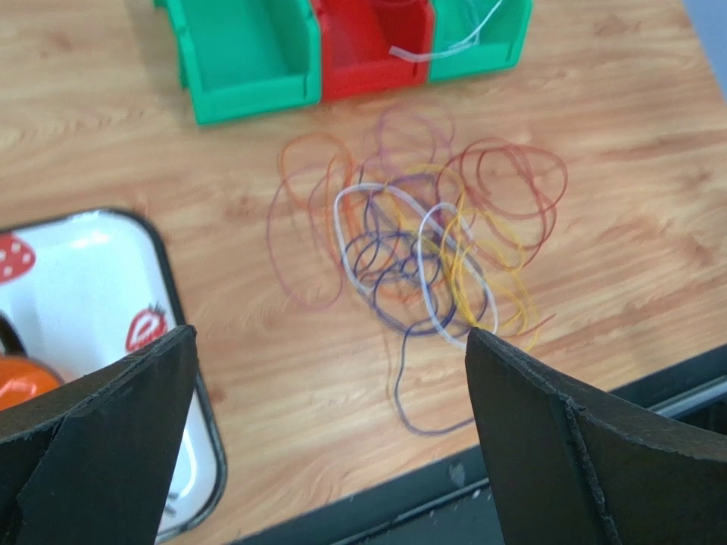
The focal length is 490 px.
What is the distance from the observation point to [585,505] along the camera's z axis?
8.0 centimetres

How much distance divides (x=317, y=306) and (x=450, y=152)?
0.749 feet

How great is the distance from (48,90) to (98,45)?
0.064m

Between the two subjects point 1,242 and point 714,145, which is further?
point 714,145

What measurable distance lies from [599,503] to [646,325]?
22.40 inches

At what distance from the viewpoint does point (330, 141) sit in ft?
1.627

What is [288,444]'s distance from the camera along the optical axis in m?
0.416

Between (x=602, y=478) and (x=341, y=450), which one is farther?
(x=341, y=450)

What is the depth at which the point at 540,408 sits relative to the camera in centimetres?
9.8

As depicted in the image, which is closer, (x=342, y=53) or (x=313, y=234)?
(x=313, y=234)

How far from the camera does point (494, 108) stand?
57.4 centimetres

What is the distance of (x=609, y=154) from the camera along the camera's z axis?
0.614 m

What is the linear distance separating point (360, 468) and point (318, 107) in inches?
13.81

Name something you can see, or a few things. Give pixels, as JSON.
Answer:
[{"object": "cables", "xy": [422, 238]}]

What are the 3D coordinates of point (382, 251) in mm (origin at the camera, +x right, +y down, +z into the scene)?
(17, -20, 486)

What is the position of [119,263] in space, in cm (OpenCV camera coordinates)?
(-20.5, -0.8, 40.0)

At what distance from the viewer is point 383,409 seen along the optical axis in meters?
0.450

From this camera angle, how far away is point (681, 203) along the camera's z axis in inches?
24.94
